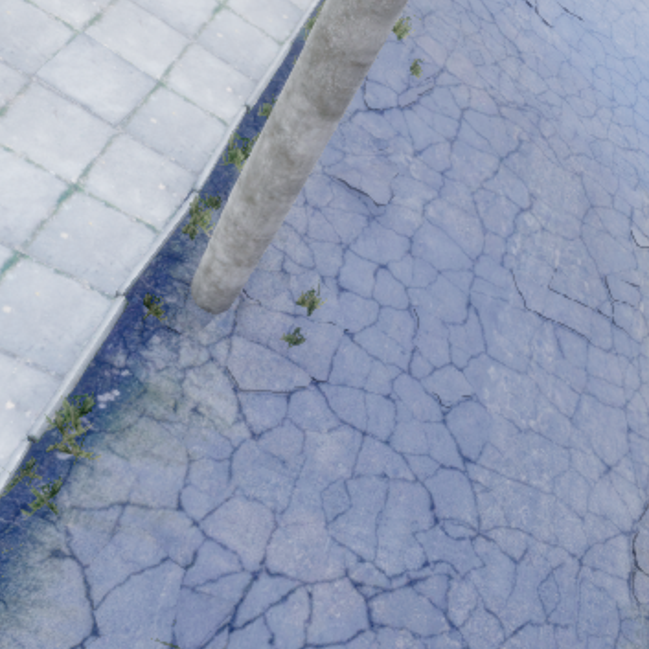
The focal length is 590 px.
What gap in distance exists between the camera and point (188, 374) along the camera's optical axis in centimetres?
637

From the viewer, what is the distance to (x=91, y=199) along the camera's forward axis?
682 cm

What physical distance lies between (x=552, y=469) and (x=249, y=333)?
14.9 ft

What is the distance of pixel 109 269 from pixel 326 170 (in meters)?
3.38

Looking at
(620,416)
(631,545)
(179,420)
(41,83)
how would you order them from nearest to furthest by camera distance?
(179,420) → (41,83) → (631,545) → (620,416)

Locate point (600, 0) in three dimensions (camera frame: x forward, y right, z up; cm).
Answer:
(1495, 715, 828)

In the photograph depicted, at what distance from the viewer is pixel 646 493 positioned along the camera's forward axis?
8324mm

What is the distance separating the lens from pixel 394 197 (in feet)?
28.8

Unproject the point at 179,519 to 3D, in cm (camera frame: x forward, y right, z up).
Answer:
(571, -136, -188)

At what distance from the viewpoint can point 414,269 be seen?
833 centimetres

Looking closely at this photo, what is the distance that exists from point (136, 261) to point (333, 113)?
3.33 meters

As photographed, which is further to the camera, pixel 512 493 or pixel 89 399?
pixel 512 493

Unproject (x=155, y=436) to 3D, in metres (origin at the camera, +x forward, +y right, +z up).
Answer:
(5.96, -1.63, -1.13)

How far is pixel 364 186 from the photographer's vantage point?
846 centimetres

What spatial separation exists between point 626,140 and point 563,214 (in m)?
3.73

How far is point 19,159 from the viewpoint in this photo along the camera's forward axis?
6693 mm

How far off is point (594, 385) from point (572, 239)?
2.82 meters

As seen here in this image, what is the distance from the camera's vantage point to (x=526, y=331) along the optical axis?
28.6 feet

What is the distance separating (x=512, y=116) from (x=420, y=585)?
8628 millimetres

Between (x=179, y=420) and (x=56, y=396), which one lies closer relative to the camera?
(x=56, y=396)

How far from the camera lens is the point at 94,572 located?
5193 mm

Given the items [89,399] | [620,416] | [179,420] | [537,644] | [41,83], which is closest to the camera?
[89,399]

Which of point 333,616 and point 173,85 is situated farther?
point 173,85
